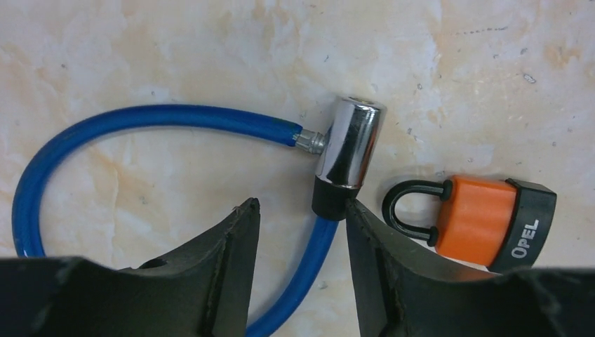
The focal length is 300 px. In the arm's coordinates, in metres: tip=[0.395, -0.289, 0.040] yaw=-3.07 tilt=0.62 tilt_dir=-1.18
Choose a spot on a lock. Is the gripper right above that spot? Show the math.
Lock: at (488, 232)
Going straight down, the gripper lands at: (311, 192)
Gap right in the picture ≈ 0.088 m
Gap up in the picture ≈ -0.007 m
Picture right, in the arm's axes = (cos(yaw), sin(yaw)) = (cos(-3.07), sin(-3.07)) = (-0.997, -0.072)
Picture up, in the arm's axes = (-sin(yaw), cos(yaw)) = (0.072, -0.997)
Move = gap right * picture right + gap up * picture up = 0.088 * (-0.997, -0.072) + (-0.007) * (0.072, -0.997) = (-0.088, 0.001) m
Goal = tip + move = (0.395, -0.289) + (-0.088, 0.001) = (0.307, -0.288) m
Length of the move = sqrt((-0.088)^2 + 0.001^2) = 0.088 m
Lined up (within 0.02 m)? 0.088 >= 0.02, so no
